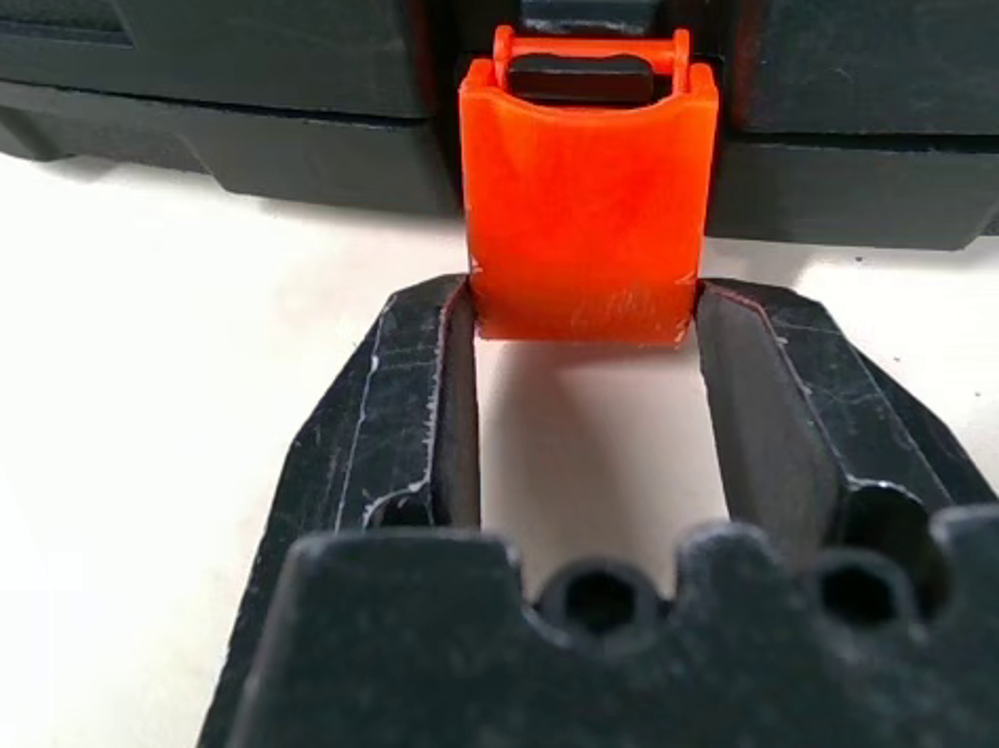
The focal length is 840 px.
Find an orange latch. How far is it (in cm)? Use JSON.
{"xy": [586, 192], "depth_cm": 9.4}
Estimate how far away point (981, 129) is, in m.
0.092
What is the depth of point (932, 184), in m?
0.101
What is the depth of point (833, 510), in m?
0.065
